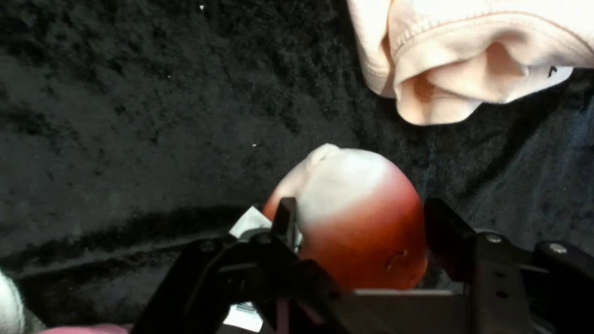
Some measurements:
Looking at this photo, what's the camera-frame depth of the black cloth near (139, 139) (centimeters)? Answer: 17.9
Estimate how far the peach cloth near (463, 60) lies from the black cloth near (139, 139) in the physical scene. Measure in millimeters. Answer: 160
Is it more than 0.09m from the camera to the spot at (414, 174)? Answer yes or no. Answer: Yes
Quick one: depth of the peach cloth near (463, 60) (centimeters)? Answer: 14.5
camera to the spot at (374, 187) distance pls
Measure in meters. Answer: 0.154
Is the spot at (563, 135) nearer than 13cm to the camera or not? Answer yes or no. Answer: No
